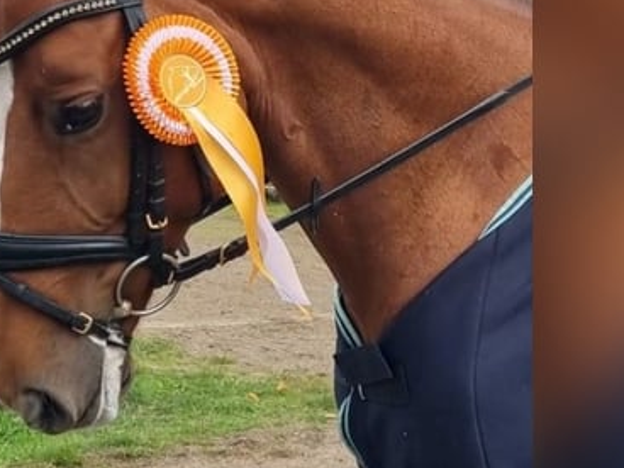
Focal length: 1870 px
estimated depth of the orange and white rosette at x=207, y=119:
185 cm
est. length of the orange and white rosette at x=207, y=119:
32 cm
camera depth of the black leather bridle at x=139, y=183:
190 cm
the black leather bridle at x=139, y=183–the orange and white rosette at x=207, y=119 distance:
10 cm
